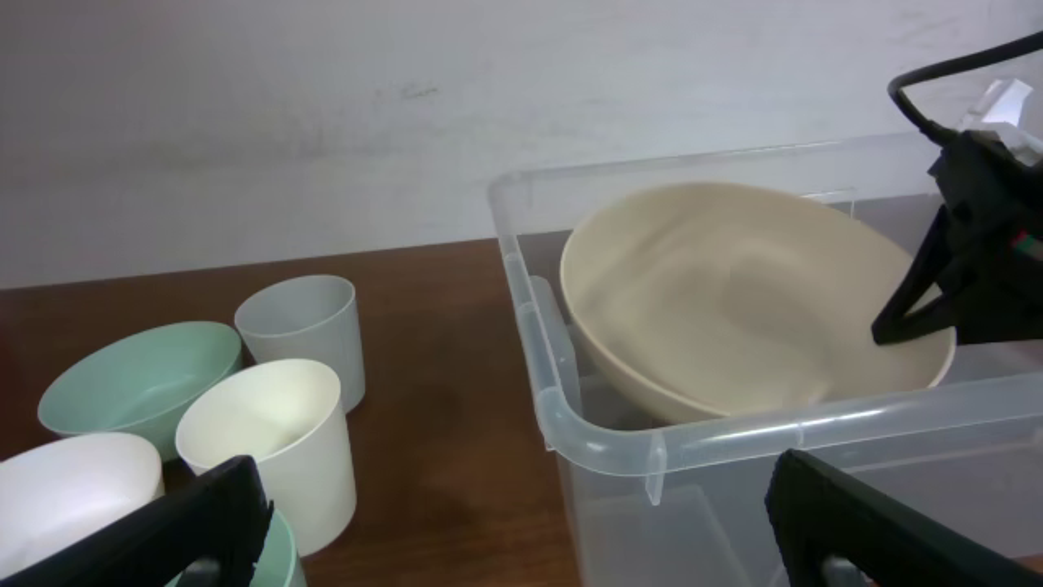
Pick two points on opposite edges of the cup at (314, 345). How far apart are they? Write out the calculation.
Real span: about 6.5 cm
Opposite edges: (252, 353), (358, 340)
Span in the image = sqrt((358 - 252)^2 + (353 - 340)^2) = 107 px
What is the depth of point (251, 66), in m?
0.511
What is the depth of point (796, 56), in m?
0.561
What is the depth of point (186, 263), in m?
0.601
